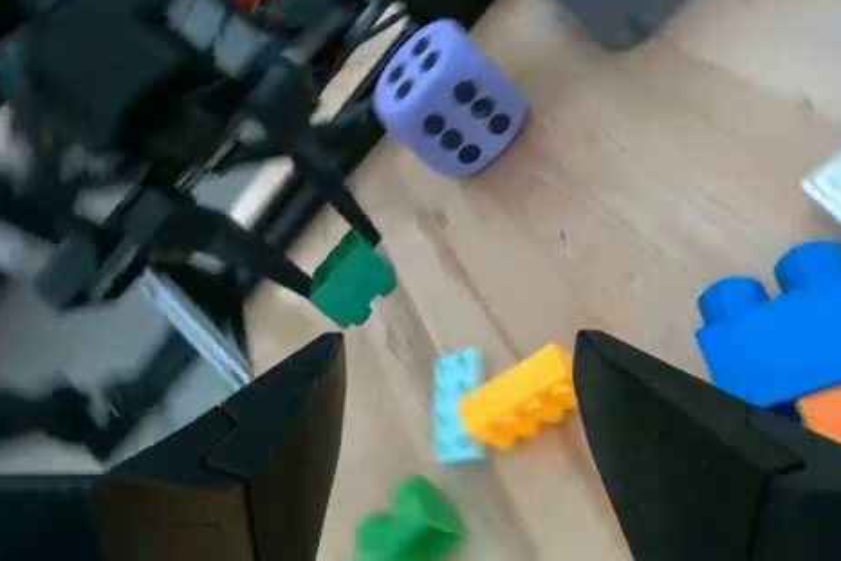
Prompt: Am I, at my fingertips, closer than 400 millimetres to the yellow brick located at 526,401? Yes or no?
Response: yes

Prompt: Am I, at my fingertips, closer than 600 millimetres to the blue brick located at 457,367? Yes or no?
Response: yes

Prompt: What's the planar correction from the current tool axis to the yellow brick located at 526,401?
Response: right by 50 millimetres / down by 111 millimetres

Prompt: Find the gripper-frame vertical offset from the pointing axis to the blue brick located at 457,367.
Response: down by 130 millimetres

